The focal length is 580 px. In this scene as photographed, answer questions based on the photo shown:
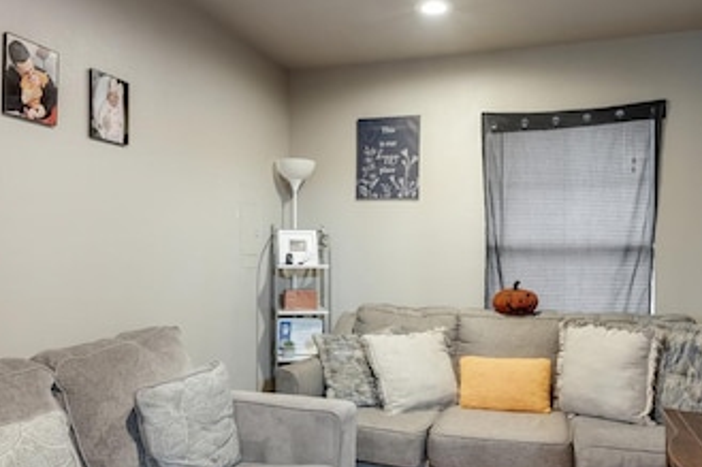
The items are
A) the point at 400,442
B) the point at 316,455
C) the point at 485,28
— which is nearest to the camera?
the point at 316,455

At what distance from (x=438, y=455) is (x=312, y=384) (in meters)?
0.72

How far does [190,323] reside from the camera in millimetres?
2840

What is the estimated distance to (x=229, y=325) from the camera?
3.17 metres

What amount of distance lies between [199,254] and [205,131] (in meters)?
0.65

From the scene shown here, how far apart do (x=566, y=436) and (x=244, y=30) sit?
2682 millimetres

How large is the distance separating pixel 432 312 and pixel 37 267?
212 cm

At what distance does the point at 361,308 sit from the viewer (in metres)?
3.57

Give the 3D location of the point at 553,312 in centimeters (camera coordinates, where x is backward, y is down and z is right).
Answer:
(-338, 47, 119)

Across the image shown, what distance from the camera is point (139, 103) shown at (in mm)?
2566

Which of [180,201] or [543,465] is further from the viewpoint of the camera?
[180,201]

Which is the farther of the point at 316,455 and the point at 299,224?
the point at 299,224

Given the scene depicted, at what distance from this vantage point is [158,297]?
2.62m

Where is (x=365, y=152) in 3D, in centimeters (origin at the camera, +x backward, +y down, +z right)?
(-385, -52, 10)

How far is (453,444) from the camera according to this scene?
2.52 metres

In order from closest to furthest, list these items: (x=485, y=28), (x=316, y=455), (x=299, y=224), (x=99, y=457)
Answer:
(x=99, y=457) → (x=316, y=455) → (x=485, y=28) → (x=299, y=224)

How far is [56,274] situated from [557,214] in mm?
2690

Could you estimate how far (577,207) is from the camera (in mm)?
3435

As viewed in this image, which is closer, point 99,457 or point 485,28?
point 99,457

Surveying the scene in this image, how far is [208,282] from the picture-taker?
3006mm

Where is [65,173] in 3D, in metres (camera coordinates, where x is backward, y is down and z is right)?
(-2.17, -0.21, -1.05)

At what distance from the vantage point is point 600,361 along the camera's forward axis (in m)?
2.73

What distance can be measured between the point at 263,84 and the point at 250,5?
726 millimetres
